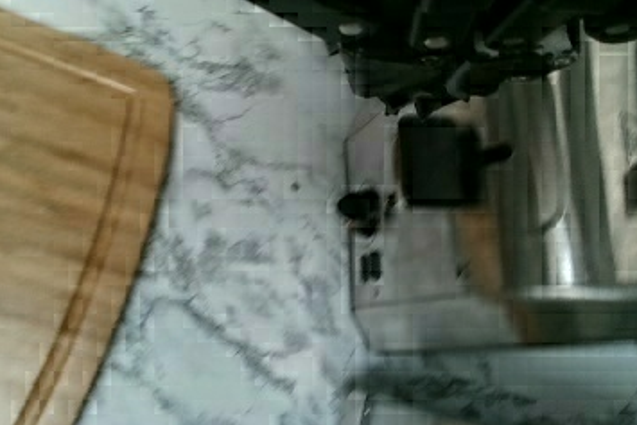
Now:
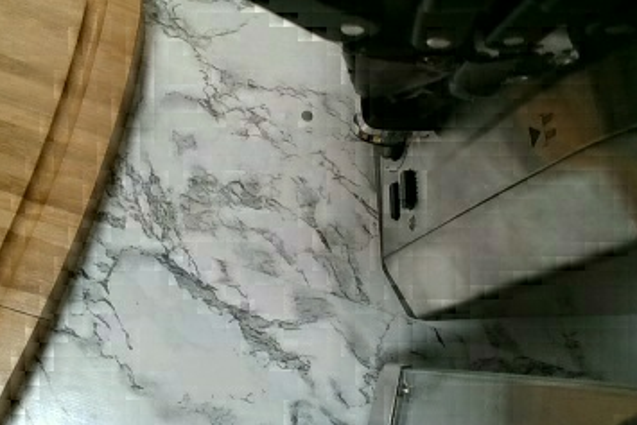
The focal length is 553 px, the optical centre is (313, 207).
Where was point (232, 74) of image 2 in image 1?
[238, 152]
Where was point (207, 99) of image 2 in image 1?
[219, 174]
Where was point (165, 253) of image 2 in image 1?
[187, 301]
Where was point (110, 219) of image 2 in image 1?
[145, 275]
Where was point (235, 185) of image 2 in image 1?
[240, 245]
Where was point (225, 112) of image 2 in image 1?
[233, 184]
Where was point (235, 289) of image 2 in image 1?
[240, 328]
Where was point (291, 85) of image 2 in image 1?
[284, 161]
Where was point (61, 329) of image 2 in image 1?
[109, 363]
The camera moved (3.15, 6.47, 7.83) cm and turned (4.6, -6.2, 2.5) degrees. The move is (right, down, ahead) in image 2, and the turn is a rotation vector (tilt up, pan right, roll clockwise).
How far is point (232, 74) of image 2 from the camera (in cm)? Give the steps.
Same point in image 1: (238, 152)
Lens distortion: small
Without the rotation = (238, 152) rotated by (-4.6, 6.2, -2.5) degrees = (297, 199)
Shift in y = 199 - 74 = 125 px
Pixels from centre = 199 - 207 = -8 px
Depth = (focal length * move down - pixels from centre * move ahead) / shift = (553 * 6.47 - (-8) * 7.83) / 125 = (3577.91 - (-62.64)) / 125 = 3640.55 / 125 = 29.1 cm
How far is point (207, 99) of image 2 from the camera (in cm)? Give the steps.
Same point in image 1: (219, 174)
Lens distortion: small
Without the rotation = (219, 174) rotated by (-4.6, 6.2, -2.5) degrees = (279, 221)
Shift in y = 221 - 99 = 122 px
Pixels from centre = 221 - 207 = 14 px
Depth = (focal length * move down - pixels from centre * move ahead) / shift = (553 * 6.47 - 14 * 7.83) / 122 = (3577.91 - 109.62) / 122 = 3468.29 / 122 = 28.4 cm
